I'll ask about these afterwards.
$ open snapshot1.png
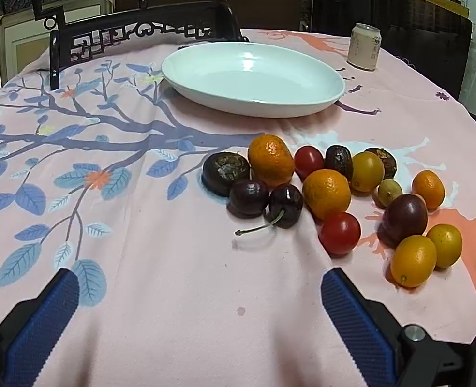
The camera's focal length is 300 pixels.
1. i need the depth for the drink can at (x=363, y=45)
The depth is 50.6 centimetres.
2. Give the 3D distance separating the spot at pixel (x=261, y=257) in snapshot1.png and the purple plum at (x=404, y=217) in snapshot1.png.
Roughly 11.7 centimetres.
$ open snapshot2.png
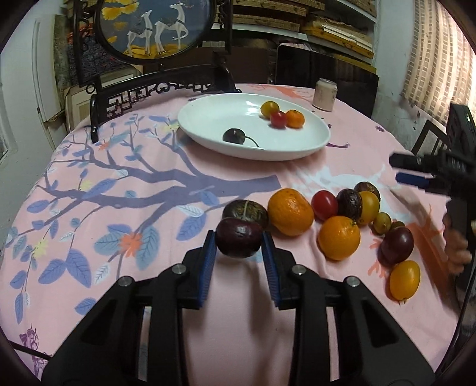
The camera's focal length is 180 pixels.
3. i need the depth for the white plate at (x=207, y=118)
It's about 31.6 centimetres away.
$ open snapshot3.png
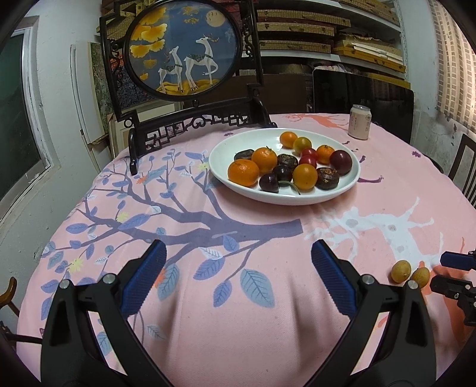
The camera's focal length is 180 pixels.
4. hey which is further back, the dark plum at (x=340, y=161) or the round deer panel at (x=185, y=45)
The round deer panel is the farther one.
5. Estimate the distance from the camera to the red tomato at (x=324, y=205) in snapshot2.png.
Around 16.7 centimetres.
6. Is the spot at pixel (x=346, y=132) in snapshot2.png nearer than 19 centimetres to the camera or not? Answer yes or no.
No
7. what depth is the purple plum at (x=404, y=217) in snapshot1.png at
20.5 centimetres or so.
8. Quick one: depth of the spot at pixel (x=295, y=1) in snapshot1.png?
Approximately 108.9 centimetres.
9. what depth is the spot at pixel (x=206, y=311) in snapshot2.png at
Roughly 11.0 centimetres.
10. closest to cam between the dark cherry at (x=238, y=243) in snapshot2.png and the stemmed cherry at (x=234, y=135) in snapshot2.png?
That's the dark cherry.
